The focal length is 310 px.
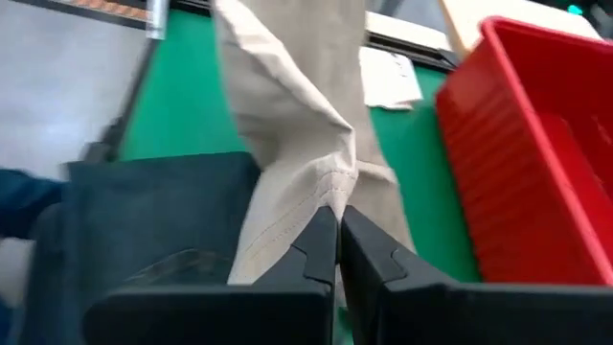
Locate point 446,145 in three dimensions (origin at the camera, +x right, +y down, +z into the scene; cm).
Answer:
(30.8, -6.3, 68.0)

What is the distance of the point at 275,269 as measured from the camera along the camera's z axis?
6.3cm

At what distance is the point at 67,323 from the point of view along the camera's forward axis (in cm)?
28.4

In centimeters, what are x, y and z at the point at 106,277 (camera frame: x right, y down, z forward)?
(-20.1, 10.4, 30.7)

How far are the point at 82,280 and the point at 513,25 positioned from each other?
31.10 inches

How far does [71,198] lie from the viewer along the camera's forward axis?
0.331 metres

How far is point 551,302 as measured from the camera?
34mm

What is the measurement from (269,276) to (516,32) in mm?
746

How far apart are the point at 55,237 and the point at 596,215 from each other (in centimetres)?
92.4

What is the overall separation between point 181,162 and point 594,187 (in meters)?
0.836

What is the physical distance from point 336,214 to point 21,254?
150.2 centimetres

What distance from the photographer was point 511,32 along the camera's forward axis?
1.970ft

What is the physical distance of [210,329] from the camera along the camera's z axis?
0.035 metres

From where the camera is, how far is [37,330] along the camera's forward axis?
318 mm

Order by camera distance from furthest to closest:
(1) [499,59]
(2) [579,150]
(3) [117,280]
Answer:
1. (2) [579,150]
2. (1) [499,59]
3. (3) [117,280]

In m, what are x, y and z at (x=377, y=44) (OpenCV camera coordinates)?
(0.191, -0.348, 0.832)

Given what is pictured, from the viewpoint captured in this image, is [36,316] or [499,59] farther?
[499,59]

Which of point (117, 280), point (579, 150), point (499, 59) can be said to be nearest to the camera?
point (117, 280)

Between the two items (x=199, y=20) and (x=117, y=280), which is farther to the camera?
(x=199, y=20)

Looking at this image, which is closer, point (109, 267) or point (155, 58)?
point (109, 267)

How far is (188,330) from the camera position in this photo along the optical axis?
0.114 feet

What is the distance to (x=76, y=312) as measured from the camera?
28.8 cm

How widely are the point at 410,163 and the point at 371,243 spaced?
59.4cm
